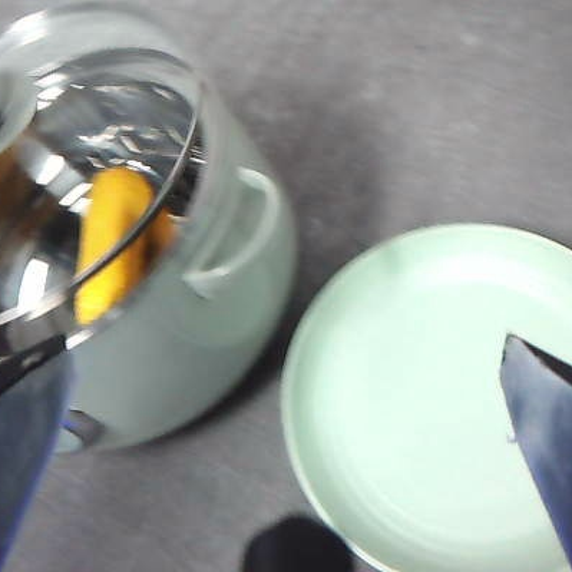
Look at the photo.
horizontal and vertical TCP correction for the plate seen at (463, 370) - 10 centimetres to the right, then 14 centimetres down
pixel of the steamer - (205, 316)
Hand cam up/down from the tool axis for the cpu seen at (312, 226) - no cpu in this image
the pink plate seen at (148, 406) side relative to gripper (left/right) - not visible
